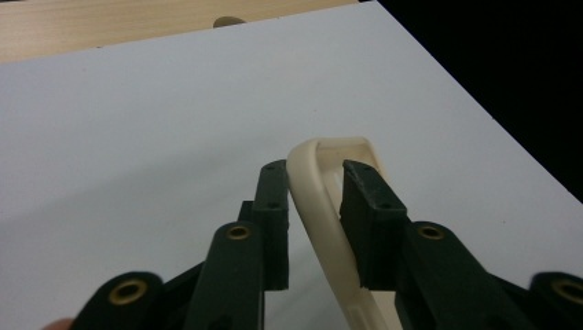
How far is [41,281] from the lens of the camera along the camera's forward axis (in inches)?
6.76

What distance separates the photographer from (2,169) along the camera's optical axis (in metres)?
0.192

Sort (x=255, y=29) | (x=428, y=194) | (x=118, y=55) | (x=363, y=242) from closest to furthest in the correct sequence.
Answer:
(x=363, y=242) → (x=118, y=55) → (x=428, y=194) → (x=255, y=29)

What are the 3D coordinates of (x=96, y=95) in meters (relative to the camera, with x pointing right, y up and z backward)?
(-0.157, 0.056, -0.239)

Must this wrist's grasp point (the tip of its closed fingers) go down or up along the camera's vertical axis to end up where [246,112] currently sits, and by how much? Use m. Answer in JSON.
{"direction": "up", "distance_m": 0.057}

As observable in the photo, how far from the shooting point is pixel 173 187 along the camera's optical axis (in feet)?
0.731

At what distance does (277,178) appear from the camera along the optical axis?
96 millimetres

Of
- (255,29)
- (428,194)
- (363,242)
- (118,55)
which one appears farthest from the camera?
(255,29)

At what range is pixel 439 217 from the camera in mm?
282

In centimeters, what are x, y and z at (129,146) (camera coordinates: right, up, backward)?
(-12.4, 1.5, -22.7)

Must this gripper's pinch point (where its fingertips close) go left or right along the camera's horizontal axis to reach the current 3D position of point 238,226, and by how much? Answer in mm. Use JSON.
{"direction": "left", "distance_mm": 23}

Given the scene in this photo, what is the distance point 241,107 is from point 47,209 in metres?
0.163

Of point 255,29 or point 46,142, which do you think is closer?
point 46,142

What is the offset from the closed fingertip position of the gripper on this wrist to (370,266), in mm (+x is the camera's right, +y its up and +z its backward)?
(12, -19, 34)

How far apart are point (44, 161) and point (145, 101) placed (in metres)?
0.084

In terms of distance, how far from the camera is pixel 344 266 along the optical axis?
0.090 metres

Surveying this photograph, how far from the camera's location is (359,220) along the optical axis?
84mm

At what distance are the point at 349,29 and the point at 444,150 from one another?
0.199 meters

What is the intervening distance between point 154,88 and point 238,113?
75 millimetres

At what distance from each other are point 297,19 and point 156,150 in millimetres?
246

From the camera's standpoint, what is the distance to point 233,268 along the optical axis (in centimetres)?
5.9

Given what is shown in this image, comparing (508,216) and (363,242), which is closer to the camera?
(363,242)

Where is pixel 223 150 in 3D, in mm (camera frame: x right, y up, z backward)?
(-57, 12, -251)

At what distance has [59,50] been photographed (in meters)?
0.272

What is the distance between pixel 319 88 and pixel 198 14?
0.172 meters

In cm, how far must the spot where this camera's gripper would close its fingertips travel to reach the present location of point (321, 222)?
2.2

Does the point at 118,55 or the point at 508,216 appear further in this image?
the point at 508,216
